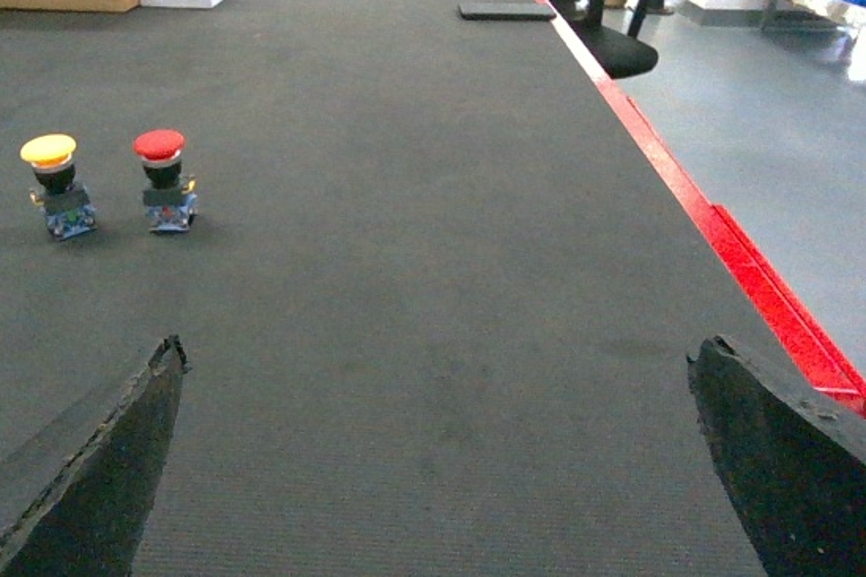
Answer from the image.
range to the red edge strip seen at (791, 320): 44 centimeters
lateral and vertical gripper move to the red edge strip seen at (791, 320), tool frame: right: 28 centimeters, then down: 22 centimeters
